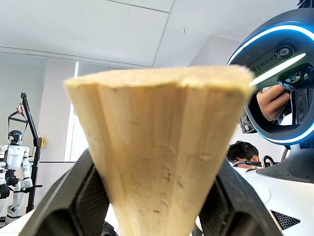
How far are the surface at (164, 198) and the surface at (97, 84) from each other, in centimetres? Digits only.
5.6
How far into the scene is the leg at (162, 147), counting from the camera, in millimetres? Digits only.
62
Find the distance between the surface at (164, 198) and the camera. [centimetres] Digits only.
6.6
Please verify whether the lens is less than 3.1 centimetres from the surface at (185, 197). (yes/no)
no
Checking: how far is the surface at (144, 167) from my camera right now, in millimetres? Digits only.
64
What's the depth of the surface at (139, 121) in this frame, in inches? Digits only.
2.4
